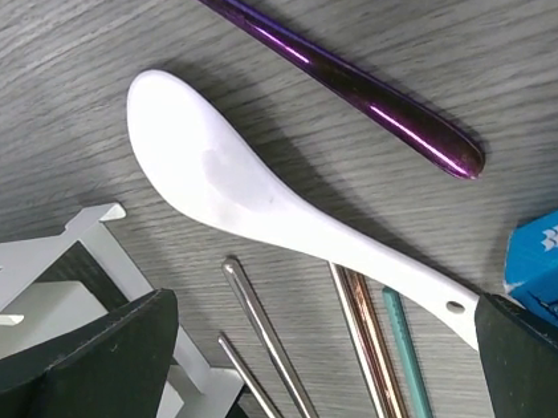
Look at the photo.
How much does the wrist need to advance for the fingertips to be even with the white ceramic spoon at pixel <196, 161> (centimetres)? Number only.
Answer: 2.7
Which way, and how far, should the hand shift sideways to be centered on the purple utensil at pixel <430, 134> (centimetres)? Number only. Positive means right.
Answer: 2.7
is the white ceramic spoon at pixel <196, 161> on the gripper's right side
(yes/no)
Answer: no
